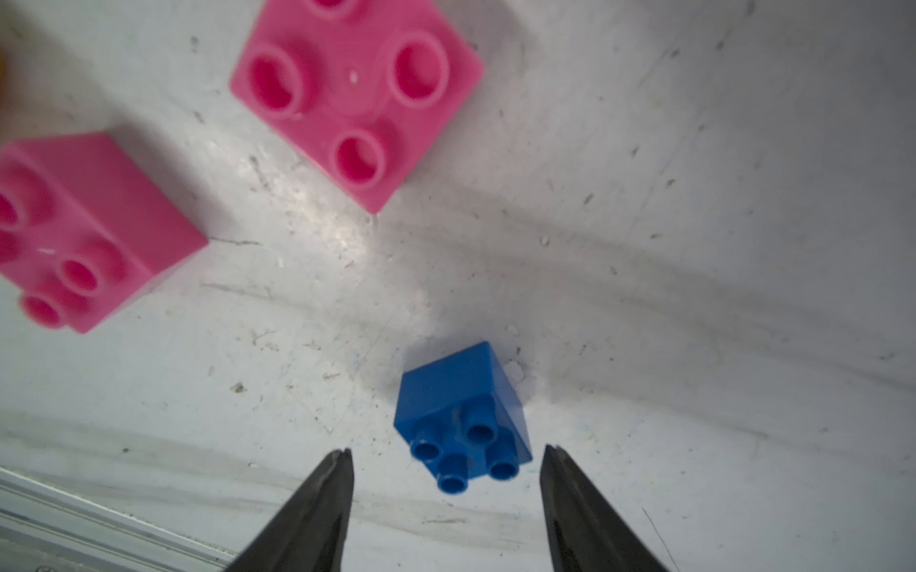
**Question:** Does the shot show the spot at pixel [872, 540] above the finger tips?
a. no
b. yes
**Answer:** a.

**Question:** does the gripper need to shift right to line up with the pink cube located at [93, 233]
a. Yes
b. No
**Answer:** b.

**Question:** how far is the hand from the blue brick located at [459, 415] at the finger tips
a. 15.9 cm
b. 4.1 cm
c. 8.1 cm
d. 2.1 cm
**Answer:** d.

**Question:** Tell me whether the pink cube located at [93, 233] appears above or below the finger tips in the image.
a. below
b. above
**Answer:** b.

